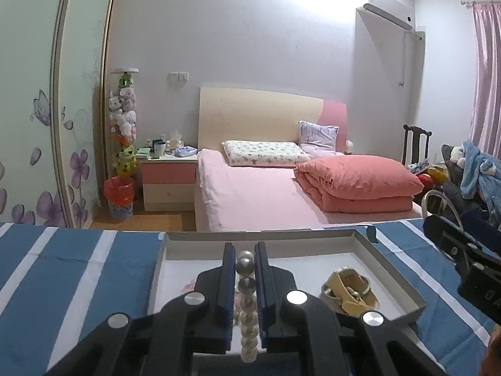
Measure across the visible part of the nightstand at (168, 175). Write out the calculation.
Actual size ≈ 46.2 cm
Edges: (168, 154), (169, 211)
Size in pixels = √((169 - 168)² + (211 - 154)²) = 57 px
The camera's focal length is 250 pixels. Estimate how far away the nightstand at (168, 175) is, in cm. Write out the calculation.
Depth = focal length · actual size / size in pixels = 250 · 46.2 / 57 = 202.6 cm
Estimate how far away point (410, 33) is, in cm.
219.6
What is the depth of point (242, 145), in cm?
202.7
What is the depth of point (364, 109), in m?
2.42
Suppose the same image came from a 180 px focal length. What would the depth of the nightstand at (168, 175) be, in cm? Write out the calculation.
Depth = focal length · actual size / size in pixels = 180 · 46.2 / 57 = 145.9 cm
